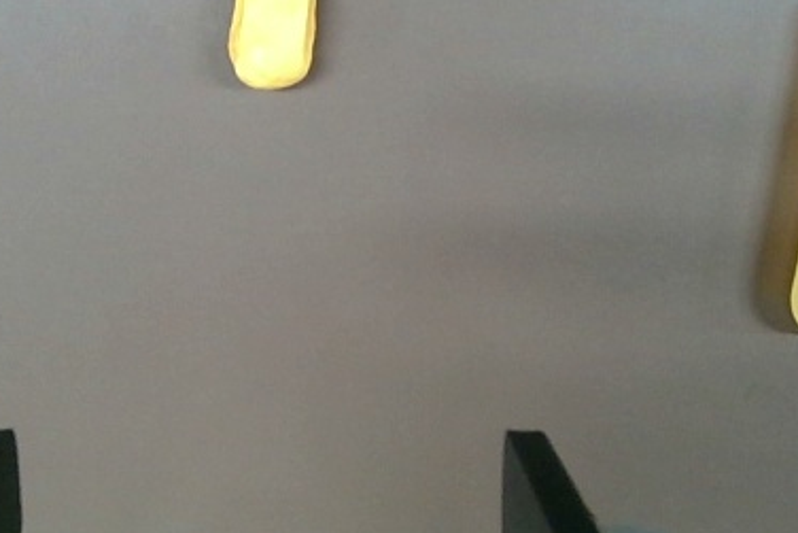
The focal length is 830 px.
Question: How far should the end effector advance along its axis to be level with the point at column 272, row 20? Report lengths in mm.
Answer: 383

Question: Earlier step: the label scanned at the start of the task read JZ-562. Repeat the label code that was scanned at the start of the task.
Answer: The scanned label code was JZ-562.

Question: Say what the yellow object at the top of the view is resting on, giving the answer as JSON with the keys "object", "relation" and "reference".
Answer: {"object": "yellow object", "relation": "on", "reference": "grey surface"}

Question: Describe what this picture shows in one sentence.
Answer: A plain grey surface with a yellow, rounded-ended object at the top, another partly visible yellowish-brown object at the right edge, and dark gripper fingers at the bottom.

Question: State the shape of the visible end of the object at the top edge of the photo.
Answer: Rounded, like a blunt tongue

